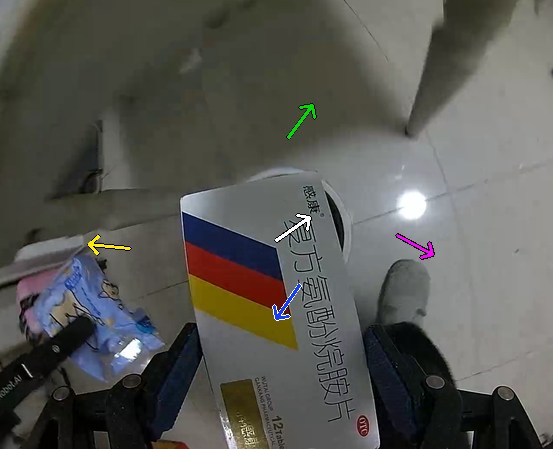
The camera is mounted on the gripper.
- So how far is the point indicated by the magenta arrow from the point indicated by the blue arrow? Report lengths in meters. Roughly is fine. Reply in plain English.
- Measured point to point, the point indicated by the magenta arrow and the point indicated by the blue arrow are 0.62m apart.
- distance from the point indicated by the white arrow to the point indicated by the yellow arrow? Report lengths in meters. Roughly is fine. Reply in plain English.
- The estimated distance from the point indicated by the yellow arrow to the point indicated by the white arrow is 1.26m.
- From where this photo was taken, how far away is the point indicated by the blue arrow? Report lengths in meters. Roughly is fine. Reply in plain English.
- The estimated depth of the point indicated by the blue arrow from the camera is 0.10m.
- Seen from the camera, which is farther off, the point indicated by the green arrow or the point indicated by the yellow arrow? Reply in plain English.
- Of the point indicated by the green arrow and the point indicated by the yellow arrow, the more distant from the viewpoint is the point indicated by the yellow arrow.
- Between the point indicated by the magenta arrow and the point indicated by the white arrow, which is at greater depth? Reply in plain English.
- Of the point indicated by the magenta arrow and the point indicated by the white arrow, the one sitting further away is the point indicated by the magenta arrow.
